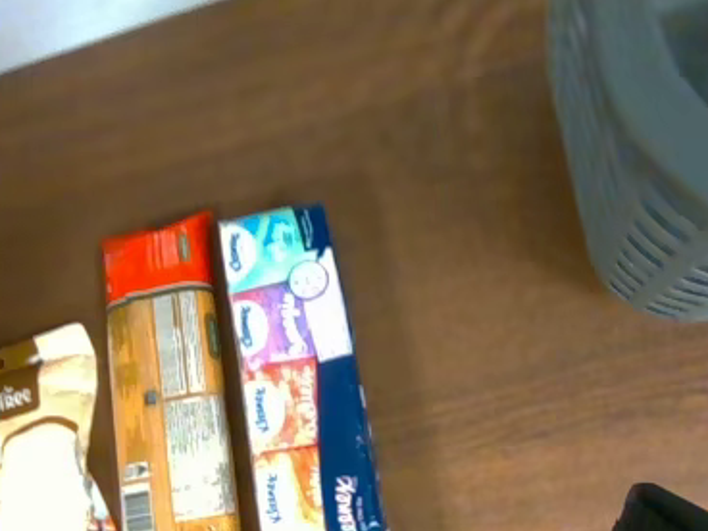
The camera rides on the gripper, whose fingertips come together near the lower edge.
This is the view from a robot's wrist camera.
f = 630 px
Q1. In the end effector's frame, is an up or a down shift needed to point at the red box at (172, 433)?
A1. down

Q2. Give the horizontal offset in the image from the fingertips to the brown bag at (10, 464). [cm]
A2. 22.7 centimeters to the left

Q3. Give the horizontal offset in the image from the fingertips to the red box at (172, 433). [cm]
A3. 9.8 centimeters to the left

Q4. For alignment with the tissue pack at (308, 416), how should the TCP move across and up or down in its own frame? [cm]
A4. 0.3 centimeters to the left; 16.4 centimeters down

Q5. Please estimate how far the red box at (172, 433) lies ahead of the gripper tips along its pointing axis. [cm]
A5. ~27.9 centimeters

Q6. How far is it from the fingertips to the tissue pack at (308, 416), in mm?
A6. ~298 millimeters

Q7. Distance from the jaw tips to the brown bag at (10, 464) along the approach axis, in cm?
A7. ~29.3 centimeters

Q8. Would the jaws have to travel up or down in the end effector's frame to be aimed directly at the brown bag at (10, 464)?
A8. down

